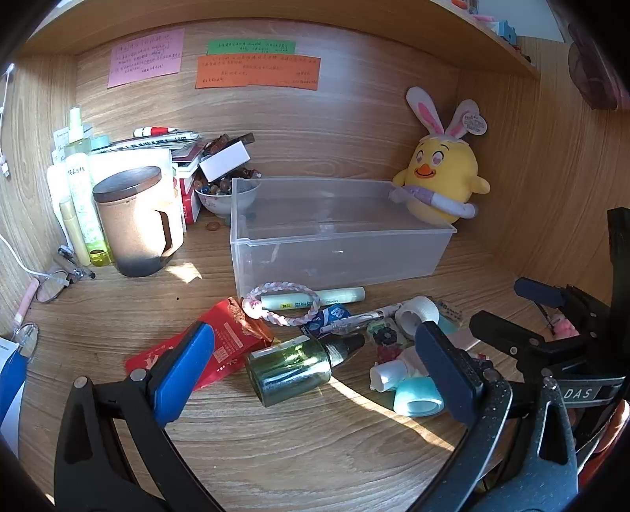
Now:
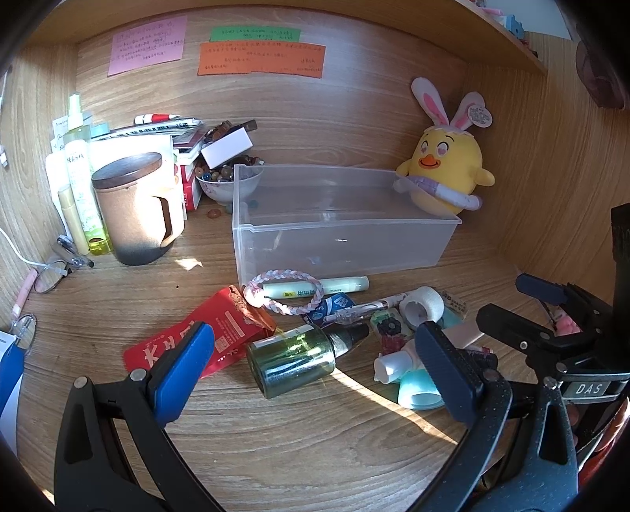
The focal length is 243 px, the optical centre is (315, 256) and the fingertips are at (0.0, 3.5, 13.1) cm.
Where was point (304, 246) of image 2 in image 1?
[301, 258]
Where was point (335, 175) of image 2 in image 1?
[331, 187]
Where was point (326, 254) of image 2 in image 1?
[322, 265]
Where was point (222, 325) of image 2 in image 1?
[221, 336]
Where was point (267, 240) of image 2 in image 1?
[265, 253]
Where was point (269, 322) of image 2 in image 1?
[267, 333]
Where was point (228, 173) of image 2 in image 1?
[226, 186]
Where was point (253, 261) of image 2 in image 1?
[251, 273]
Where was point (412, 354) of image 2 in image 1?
[407, 362]
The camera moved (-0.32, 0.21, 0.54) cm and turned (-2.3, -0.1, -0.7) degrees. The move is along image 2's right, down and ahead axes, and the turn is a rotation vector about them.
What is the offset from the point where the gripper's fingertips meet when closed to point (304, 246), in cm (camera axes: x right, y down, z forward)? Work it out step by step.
In image 1: (301, 258)
Lens distortion: small
With the camera's turn undone = (301, 258) rotated by (2.3, 0.1, 0.7) degrees = (301, 248)
Disparity in x = 301 - 304 = -3 px, too small to triangulate
Estimated depth ≈ 21.3 cm
Right of the camera = (x - centre x) · depth / focal length = (304 - 315) · 21.3 / 243 = -1.0 cm
Down from the camera = (y - centre y) · depth / focal length = (246 - 256) · 21.3 / 243 = -0.9 cm
Offset = (right, down, depth) - fingertips = (-1.0, -0.9, 21.3) - (0.0, 3.5, 13.1) = (-1.0, -4.4, 8.2) cm
Between the fingers? no
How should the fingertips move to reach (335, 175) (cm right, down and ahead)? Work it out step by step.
In image 1: (331, 187)
Lens distortion: small
With the camera's turn undone = (331, 187) rotated by (2.3, 0.1, 0.7) degrees = (333, 177)
Disparity in x = 333 - 335 = -2 px, too small to triangulate
Estimated depth ≈ 34.3 cm
Right of the camera ≈ 2.9 cm
Down from the camera ≈ -11.8 cm
Offset = (right, down, depth) - fingertips = (2.9, -11.8, 34.3) - (0.0, 3.5, 13.1) = (2.9, -15.3, 21.2) cm
Between the fingers? no
